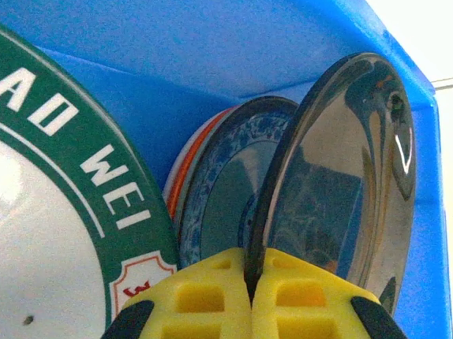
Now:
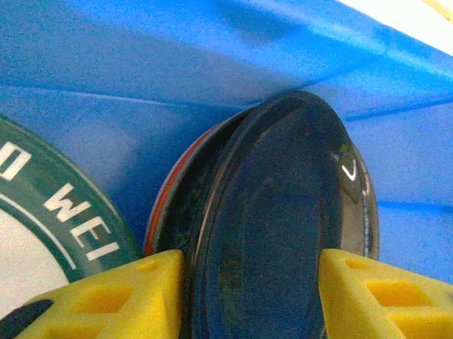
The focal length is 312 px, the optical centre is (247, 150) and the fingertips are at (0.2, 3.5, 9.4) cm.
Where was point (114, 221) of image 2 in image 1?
[149, 189]
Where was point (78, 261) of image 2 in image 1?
[107, 229]
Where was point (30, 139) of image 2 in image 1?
[77, 92]
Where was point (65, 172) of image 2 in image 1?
[107, 132]
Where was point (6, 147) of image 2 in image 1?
[55, 98]
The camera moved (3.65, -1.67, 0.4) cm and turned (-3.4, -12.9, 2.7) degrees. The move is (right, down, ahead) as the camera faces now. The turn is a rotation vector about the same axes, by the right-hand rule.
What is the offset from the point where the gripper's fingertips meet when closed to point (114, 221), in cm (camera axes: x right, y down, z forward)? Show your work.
In image 1: (149, 189)
Lens distortion: small
Without the rotation = (149, 189) rotated by (3.4, 12.9, -2.7) degrees = (224, 172)
Disparity in x = 224 - 114 = 110 px
Pixels from centre = 224 - 247 = -23 px
Depth = (focal length * move right - pixels from centre * move ahead) / disparity = (312 * 3.65 - (-23) * 0.4) / 110 = (1138.8 - (-9.2)) / 110 = 1148 / 110 = 10.4 cm
Right of the camera = (x - centre x) * depth / focal length = (114 - 247) * 10.4 / 312 = -4.4 cm
Down from the camera = (y - centre y) * depth / focal length = (221 - 150) * 10.4 / 312 = 2.4 cm
Offset = (right, down, depth) - fingertips = (-4.4, 2.4, 10.4) - (0.2, 3.5, 9.4) = (-4.6, -1.1, 1.0) cm
Between the fingers? maybe
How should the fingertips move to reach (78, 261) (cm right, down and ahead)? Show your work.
In image 1: (107, 229)
Lens distortion: small
Without the rotation = (107, 229) rotated by (3.4, 12.9, -2.7) degrees = (189, 209)
Disparity in x = 189 - 78 = 111 px
Pixels from centre = 189 - 247 = -58 px
Depth = (focal length * move right - pixels from centre * move ahead) / disparity = (312 * 3.65 - (-58) * 0.4) / 111 = (1138.8 - (-23.2)) / 111 = 1162 / 111 = 10.5 cm
Right of the camera = (x - centre x) * depth / focal length = (78 - 247) * 10.5 / 312 = -5.7 cm
Down from the camera = (y - centre y) * depth / focal length = (261 - 150) * 10.5 / 312 = 3.7 cm
Offset = (right, down, depth) - fingertips = (-5.7, 3.7, 10.5) - (0.2, 3.5, 9.4) = (-5.9, 0.2, 1.1) cm
Between the fingers? no
